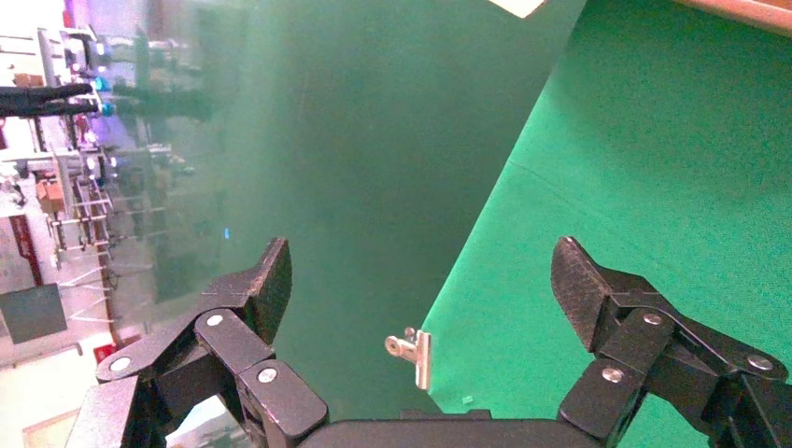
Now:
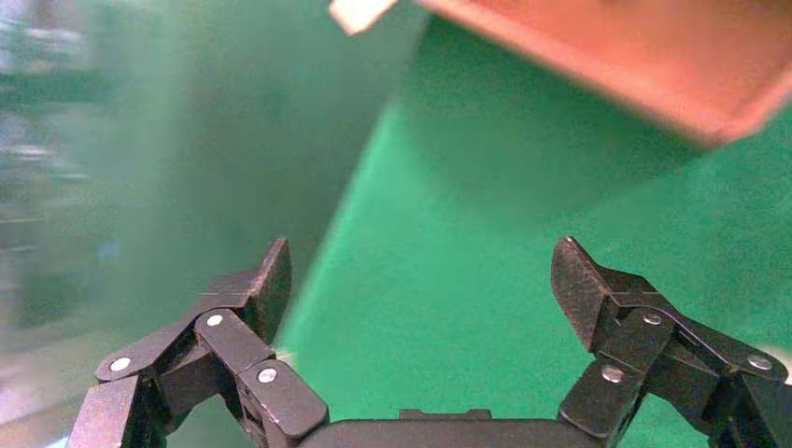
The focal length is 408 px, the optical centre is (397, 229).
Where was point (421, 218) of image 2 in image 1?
[584, 192]
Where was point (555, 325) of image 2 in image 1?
[761, 304]
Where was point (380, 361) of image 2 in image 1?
[531, 339]
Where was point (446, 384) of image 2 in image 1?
hidden
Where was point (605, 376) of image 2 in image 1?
on the gripper
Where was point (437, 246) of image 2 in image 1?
[604, 221]
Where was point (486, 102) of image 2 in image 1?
[672, 59]
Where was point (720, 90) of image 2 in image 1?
out of view
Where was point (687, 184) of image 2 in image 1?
out of view
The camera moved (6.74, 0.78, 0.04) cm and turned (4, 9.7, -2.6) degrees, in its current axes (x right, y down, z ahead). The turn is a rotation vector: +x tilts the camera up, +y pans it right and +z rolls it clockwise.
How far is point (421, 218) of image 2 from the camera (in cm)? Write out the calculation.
Same point in image 1: (584, 192)
Lens distortion: small
Corrected for the turn = (584, 192) rotated by (-4, -9.7, 2.6) degrees = (506, 228)
Shift in x = 506 − 421 = 85 px
Pixels from centre = 506 − 397 = 109 px
Depth = (focal length × move right − pixels from centre × move ahead) ÷ shift = (408 × 6.74 − 109 × 0.04) ÷ 85 = (2749.92 − 4.36) ÷ 85 = 2745.56 ÷ 85 = 32.3 cm
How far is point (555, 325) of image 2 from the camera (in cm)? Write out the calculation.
Same point in image 1: (761, 304)
Lens distortion: small
Corrected for the turn = (761, 304) rotated by (-4, -9.7, 2.6) degrees = (653, 336)
Shift in x = 653 − 555 = 98 px
Pixels from centre = 653 − 397 = 256 px
Depth = (focal length × move right − pixels from centre × move ahead) ÷ shift = (408 × 6.74 − 256 × 0.04) ÷ 98 = (2749.92 − 10.24) ÷ 98 = 2739.68 ÷ 98 = 28.0 cm
